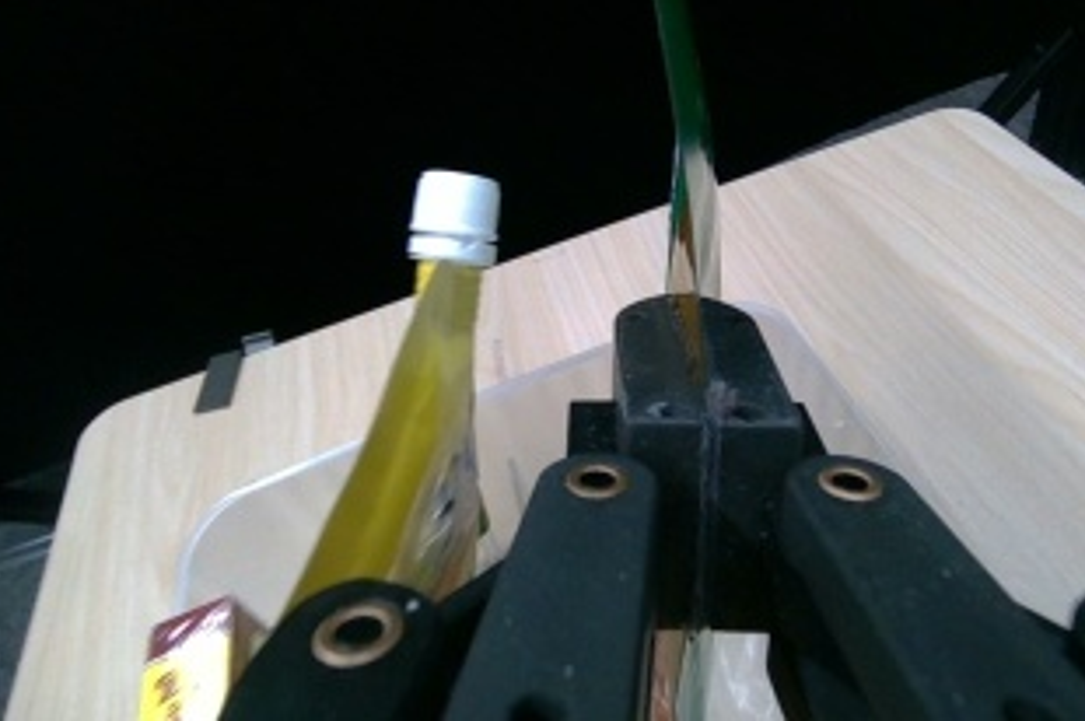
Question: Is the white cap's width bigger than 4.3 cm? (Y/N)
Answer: N

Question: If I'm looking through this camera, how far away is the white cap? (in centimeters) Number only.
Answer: 18.0

